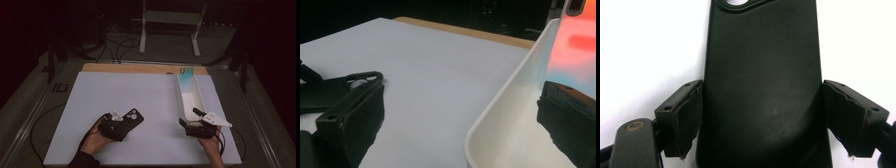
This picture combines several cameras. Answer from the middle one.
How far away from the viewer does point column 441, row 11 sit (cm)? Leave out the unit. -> 153.7
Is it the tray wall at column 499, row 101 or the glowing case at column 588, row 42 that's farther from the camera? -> glowing case
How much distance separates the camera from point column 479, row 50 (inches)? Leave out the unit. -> 16.1
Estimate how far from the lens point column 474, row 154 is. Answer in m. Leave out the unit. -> 0.128
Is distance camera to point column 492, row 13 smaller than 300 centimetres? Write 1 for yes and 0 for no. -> 1
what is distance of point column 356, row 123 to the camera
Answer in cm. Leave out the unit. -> 6.8
